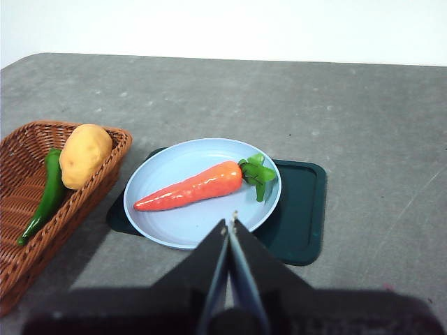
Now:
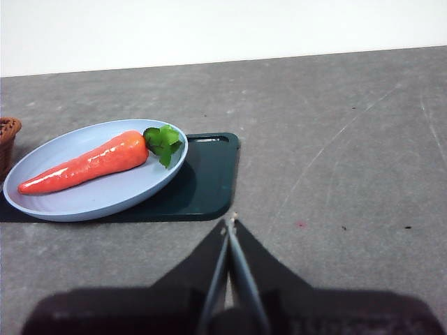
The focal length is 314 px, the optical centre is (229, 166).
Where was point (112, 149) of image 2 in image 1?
[213, 179]
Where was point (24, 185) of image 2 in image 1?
[139, 204]
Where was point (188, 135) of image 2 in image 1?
[275, 161]
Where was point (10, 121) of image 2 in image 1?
[122, 135]
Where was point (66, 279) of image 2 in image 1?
hidden
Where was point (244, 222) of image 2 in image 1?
[333, 275]
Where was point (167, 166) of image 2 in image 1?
[260, 200]
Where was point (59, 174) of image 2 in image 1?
[168, 196]
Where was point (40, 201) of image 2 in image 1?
[152, 218]
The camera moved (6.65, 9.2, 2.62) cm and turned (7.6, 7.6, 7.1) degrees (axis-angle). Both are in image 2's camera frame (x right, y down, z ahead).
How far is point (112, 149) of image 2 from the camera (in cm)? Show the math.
Same point in image 1: (213, 179)
Lens distortion: small
Corrected for the turn = (213, 179) rotated by (-7.6, -7.6, -7.1) degrees = (175, 226)
Disparity in y = 226 − 149 = 77 px
Pixels from centre = 226 − 166 = 60 px
Depth = (focal length × move down − pixels from centre × move ahead) ÷ disparity = (314 × 9.2 − 60 × 2.62) ÷ 77 = (2888.8 − 157.2) ÷ 77 = 2731.6 ÷ 77 = 35.5 cm
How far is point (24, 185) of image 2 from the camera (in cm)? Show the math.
Same point in image 1: (139, 204)
Lens distortion: small
Corrected for the turn = (139, 204) rotated by (-7.6, -7.6, -7.1) degrees = (97, 265)
Disparity in y = 265 − 185 = 80 px
Pixels from centre = 265 − 166 = 99 px
Depth = (focal length × move down − pixels from centre × move ahead) ÷ disparity = (314 × 9.2 − 99 × 2.62) ÷ 80 = (2888.8 − 259.38) ÷ 80 = 2629.42 ÷ 80 = 32.9 cm
